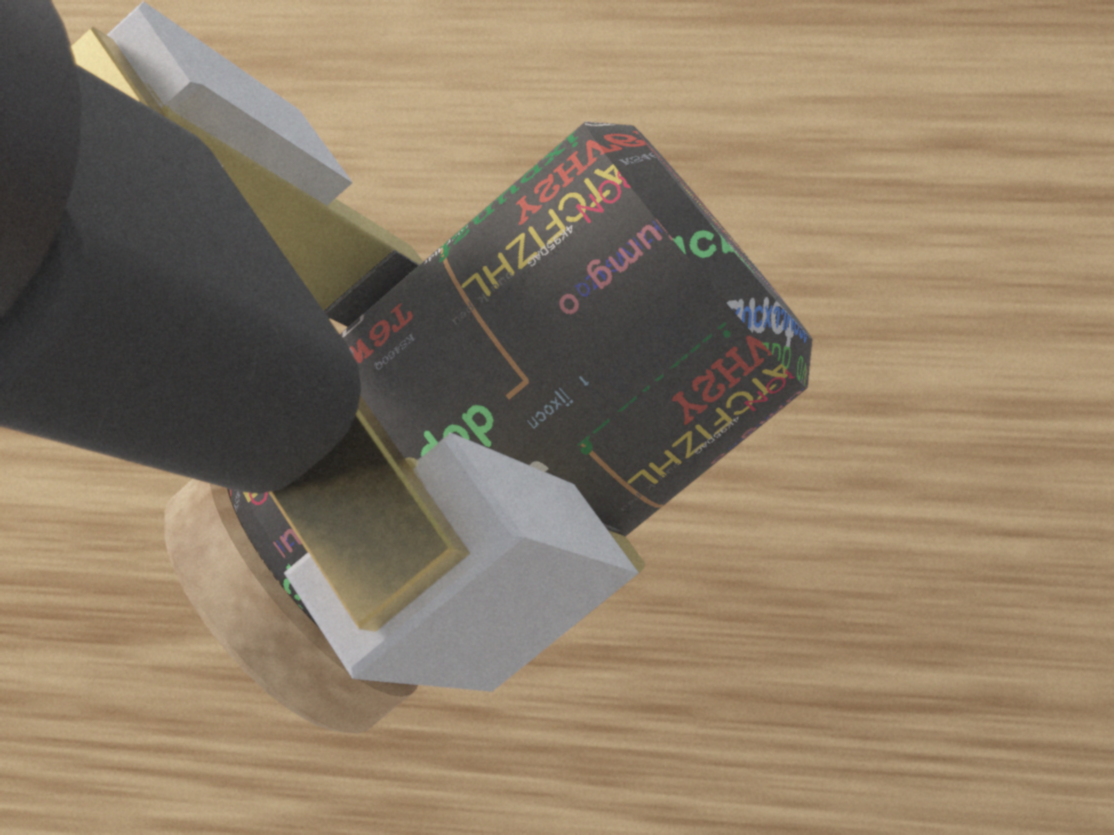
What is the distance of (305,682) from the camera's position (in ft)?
1.044

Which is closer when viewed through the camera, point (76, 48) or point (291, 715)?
point (76, 48)

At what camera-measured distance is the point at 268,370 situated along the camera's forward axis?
212 millimetres

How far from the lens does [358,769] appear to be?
2.420 feet

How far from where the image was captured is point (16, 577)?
2.447 ft

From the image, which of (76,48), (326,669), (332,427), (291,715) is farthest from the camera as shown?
(291,715)

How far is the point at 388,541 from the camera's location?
23.1 cm

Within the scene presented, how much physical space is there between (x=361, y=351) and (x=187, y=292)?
0.121 m

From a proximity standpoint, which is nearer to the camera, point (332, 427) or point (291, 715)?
point (332, 427)

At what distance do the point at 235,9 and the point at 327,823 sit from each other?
321 millimetres

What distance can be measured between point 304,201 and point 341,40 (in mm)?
393

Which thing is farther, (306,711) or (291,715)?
(291,715)

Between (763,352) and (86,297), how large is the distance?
149mm

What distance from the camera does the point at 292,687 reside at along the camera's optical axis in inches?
12.53

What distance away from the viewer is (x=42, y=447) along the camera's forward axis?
0.732 metres

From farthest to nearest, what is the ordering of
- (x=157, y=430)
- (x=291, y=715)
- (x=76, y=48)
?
(x=291, y=715)
(x=76, y=48)
(x=157, y=430)

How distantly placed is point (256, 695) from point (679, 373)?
473 millimetres

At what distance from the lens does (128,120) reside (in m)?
0.223

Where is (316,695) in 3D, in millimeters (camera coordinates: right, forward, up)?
(-42, 320, -48)

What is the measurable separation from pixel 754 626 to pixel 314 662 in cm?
39.8

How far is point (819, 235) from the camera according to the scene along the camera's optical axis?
661 mm

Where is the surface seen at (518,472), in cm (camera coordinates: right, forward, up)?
(-0.5, 25.6, -0.8)

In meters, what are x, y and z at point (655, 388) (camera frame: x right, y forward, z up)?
(0.016, 0.303, 0.005)
